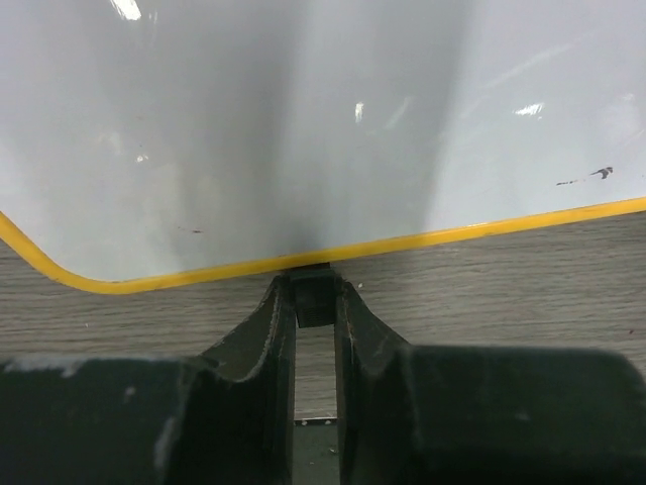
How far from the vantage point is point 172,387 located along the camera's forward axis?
3.4 centimetres

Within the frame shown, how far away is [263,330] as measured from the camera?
10.0 cm

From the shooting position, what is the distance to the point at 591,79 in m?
0.143

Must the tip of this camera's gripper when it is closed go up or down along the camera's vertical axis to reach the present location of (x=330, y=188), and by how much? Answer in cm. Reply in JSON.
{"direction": "up", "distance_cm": 4.0}

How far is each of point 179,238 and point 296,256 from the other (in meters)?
0.047

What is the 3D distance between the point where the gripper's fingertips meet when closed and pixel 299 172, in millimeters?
46

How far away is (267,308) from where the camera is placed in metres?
0.119

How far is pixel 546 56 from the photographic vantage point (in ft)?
0.459

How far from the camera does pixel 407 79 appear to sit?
5.60 inches

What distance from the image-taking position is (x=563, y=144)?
14.9cm

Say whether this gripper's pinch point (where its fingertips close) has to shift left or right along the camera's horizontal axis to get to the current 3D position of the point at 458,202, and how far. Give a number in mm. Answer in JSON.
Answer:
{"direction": "right", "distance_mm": 56}

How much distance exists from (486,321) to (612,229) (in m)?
0.060

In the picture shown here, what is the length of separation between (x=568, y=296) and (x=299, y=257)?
109mm

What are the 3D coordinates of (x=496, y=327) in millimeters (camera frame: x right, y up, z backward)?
(69, -33, -159)

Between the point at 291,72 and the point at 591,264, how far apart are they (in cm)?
13.7

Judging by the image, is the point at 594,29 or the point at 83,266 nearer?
the point at 594,29

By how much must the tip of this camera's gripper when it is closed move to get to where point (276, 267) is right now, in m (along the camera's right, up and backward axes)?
(-0.016, 0.009, -0.009)

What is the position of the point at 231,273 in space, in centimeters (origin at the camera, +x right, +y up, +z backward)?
(-3.7, -1.1, -15.7)

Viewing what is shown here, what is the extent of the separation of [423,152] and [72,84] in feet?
0.426

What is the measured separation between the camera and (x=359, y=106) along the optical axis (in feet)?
0.474

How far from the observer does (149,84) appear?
141 mm

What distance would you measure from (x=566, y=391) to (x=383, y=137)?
127 mm

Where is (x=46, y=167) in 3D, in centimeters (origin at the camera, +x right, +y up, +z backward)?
(-10.4, 2.9, -14.8)
